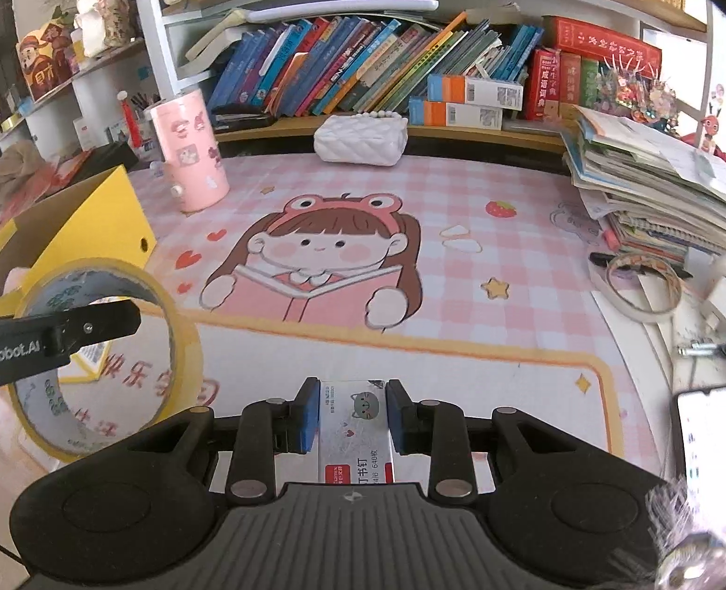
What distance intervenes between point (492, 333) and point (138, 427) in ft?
0.937

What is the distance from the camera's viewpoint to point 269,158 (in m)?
0.554

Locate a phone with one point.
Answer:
[704,433]

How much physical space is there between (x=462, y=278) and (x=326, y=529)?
10.96 inches

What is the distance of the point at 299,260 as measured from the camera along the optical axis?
339 mm

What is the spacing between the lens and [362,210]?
15.62 inches

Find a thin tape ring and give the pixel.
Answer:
[644,287]

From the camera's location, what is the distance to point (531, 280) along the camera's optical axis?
11.60 inches

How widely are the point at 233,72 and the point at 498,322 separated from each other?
2.133ft

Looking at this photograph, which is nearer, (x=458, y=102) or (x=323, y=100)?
(x=458, y=102)

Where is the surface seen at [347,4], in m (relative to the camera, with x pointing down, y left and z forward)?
(-0.467, 0.019, 0.415)

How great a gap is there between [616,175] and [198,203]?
51.8 cm

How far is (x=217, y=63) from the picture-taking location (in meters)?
0.546

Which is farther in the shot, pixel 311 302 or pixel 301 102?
pixel 301 102

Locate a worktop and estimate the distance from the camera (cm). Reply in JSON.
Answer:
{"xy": [526, 321], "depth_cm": 26.2}

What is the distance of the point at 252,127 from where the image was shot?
22.79 inches

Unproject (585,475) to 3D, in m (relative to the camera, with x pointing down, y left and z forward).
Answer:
(0.036, -0.045, 0.052)

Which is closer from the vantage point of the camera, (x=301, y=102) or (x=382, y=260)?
(x=382, y=260)

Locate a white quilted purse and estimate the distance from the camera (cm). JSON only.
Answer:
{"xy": [360, 138], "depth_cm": 44.6}

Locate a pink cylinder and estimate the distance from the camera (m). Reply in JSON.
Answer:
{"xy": [188, 155], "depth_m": 0.388}

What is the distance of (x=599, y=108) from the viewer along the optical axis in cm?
40.0

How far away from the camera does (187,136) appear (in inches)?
14.69
